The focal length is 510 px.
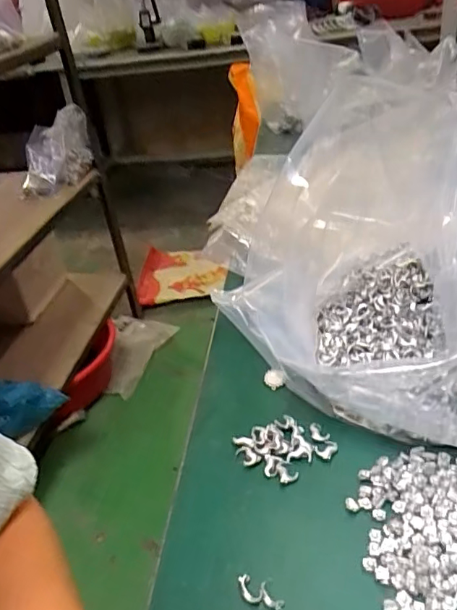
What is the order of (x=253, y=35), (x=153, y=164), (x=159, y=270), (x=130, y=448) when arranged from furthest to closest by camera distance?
1. (x=153, y=164)
2. (x=159, y=270)
3. (x=130, y=448)
4. (x=253, y=35)

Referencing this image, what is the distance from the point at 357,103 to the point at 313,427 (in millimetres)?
756

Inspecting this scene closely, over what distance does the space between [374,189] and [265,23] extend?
0.529 metres

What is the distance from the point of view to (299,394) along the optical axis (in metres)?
0.490

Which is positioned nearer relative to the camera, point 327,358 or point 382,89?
point 327,358

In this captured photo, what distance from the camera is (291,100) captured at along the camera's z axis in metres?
1.105

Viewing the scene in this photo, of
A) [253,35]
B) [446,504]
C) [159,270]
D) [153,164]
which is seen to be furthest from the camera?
[153,164]

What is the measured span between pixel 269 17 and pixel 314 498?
0.946m

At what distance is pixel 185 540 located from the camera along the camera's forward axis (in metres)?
0.375

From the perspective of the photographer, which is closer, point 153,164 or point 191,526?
point 191,526

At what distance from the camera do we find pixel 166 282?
6.645 feet

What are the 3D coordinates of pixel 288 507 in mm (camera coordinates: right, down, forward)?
(45, 154, 397)

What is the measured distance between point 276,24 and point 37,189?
77.0 centimetres

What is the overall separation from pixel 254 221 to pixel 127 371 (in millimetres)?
1059

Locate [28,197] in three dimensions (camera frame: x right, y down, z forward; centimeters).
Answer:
(-55.6, -29.8, 141.5)

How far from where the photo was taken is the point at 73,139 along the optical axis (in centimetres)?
144.3

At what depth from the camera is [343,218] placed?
0.620 m

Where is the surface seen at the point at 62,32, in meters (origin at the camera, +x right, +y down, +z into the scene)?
(-0.449, -0.737, 1.367)

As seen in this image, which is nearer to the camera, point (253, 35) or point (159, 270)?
point (253, 35)

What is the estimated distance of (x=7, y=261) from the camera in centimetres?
144.6

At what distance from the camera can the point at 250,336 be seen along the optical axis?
1.721 feet

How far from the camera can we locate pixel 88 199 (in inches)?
93.59

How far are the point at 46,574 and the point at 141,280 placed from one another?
1.818m
